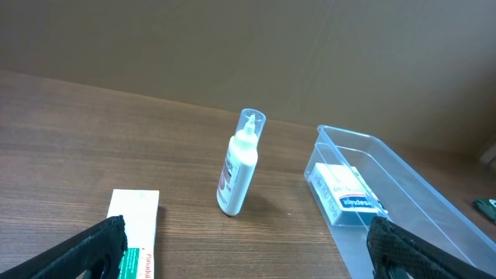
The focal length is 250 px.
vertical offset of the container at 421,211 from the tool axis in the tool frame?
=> The up/down offset of the container at 421,211 from the tool axis, in the tool frame, is 17.5 cm down.
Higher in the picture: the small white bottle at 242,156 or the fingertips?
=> In the picture, the small white bottle at 242,156 appears higher than the fingertips.
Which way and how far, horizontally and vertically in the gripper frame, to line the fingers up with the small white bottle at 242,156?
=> Move the gripper 0.7 cm left and 7.1 cm down.
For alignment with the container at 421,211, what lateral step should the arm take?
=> Something like 24.5 cm right.
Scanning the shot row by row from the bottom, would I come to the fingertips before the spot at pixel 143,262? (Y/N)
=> N.
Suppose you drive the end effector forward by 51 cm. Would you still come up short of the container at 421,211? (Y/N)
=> N
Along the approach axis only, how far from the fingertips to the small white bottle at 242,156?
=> It's 18.0 cm.
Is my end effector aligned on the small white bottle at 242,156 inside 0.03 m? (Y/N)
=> N
